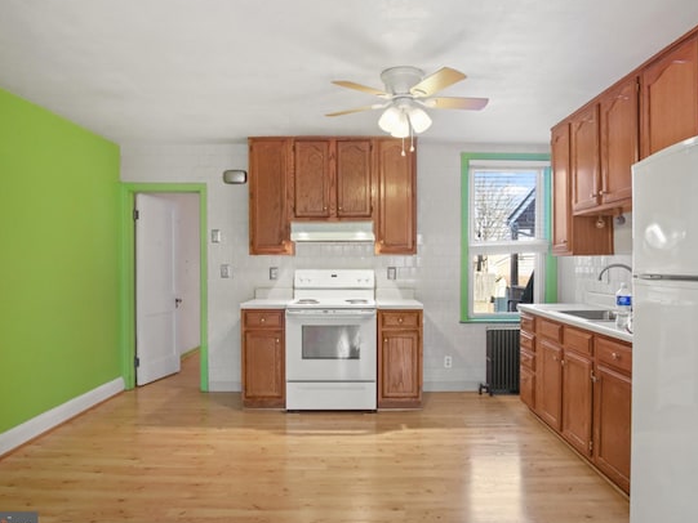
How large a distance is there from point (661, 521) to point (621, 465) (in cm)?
70

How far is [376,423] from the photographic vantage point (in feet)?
11.8

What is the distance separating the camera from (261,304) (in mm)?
3959

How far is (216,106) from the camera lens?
341cm

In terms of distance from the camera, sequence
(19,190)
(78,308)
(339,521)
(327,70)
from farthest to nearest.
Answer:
(78,308) → (19,190) → (327,70) → (339,521)

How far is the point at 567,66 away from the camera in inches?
105

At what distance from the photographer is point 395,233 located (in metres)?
4.22

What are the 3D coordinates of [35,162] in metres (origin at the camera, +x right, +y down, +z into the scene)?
(-2.33, -0.73, 3.41)

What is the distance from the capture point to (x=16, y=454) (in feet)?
10.0

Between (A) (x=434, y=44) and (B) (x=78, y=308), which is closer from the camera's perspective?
(A) (x=434, y=44)

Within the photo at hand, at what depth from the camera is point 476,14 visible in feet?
6.93

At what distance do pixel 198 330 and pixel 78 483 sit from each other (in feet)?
12.7

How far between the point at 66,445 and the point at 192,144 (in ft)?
9.31

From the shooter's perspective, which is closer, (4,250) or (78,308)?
(4,250)

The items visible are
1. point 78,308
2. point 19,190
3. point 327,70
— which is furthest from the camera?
point 78,308

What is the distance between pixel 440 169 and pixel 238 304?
2.44 meters

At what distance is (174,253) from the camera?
5264 millimetres

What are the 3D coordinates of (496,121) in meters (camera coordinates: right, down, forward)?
(1.24, -1.18, 3.74)

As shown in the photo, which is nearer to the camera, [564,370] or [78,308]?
[564,370]

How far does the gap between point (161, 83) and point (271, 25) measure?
1.13 metres

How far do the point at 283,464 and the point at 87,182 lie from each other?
3006 millimetres

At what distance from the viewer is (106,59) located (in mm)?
2649

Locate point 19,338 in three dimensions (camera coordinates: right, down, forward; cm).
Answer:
(-232, 54, 321)
